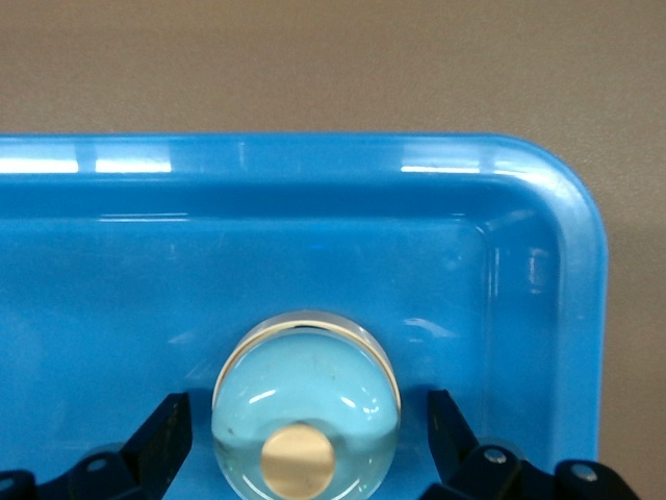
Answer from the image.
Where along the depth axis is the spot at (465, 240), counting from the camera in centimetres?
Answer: about 14.1 cm
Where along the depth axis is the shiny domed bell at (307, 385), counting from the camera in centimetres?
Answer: about 11.2 cm
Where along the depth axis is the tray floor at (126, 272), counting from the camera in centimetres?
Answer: about 14.3 cm
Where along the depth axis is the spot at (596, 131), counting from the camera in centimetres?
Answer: about 14.2 cm
